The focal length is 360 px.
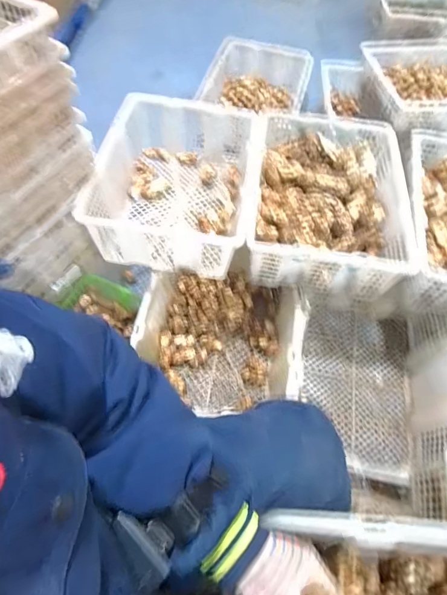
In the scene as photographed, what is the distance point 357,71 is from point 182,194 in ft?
3.042

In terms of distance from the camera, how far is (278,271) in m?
0.796

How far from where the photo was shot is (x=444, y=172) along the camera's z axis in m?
0.932

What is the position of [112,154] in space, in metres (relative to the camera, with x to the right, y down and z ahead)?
(-0.273, -0.352, 0.875)

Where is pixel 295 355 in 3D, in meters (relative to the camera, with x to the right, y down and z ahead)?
(0.155, 0.124, 0.764)

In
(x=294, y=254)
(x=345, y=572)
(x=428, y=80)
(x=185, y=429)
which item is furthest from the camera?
(x=428, y=80)

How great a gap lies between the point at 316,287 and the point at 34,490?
28.76 inches

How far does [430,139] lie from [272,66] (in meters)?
0.760

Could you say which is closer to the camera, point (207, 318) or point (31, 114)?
point (31, 114)

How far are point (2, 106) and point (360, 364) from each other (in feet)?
3.034

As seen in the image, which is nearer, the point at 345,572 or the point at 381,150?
the point at 345,572

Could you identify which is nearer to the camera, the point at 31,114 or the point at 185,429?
the point at 185,429

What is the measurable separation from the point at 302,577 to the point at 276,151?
91.2 centimetres

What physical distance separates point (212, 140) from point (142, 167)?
221mm

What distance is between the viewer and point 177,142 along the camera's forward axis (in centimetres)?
103.0

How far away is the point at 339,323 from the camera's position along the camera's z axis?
0.987 m

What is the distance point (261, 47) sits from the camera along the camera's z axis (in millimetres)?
1368

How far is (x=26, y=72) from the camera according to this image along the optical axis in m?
0.541

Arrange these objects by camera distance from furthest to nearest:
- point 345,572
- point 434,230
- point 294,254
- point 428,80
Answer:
1. point 428,80
2. point 434,230
3. point 294,254
4. point 345,572

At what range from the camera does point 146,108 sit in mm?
943

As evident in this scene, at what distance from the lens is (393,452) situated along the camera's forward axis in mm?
826

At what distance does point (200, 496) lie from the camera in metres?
0.338

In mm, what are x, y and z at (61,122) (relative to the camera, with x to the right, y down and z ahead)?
(-286, -311, 630)
